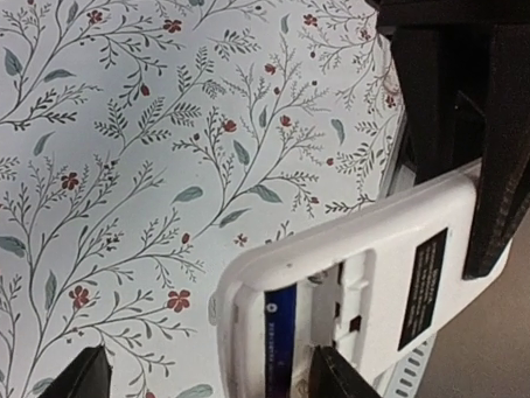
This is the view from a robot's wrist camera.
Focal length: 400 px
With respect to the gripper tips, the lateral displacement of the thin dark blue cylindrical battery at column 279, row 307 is 1.4 centimetres right.
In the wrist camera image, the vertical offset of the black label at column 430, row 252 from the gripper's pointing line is 2.5 centimetres up.
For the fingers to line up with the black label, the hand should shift 6.0 centimetres right.
